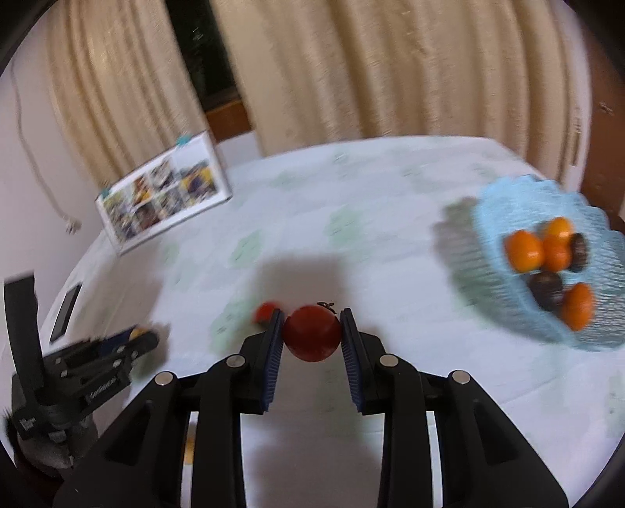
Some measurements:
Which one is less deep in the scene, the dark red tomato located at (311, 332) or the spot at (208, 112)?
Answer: Closer: the dark red tomato located at (311, 332)
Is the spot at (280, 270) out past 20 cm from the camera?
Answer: Yes
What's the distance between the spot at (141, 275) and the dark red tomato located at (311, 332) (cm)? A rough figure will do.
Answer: 35 cm
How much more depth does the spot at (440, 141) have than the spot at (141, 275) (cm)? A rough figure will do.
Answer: 8 cm, approximately.
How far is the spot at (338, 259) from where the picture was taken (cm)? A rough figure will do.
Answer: The depth is 24 cm.
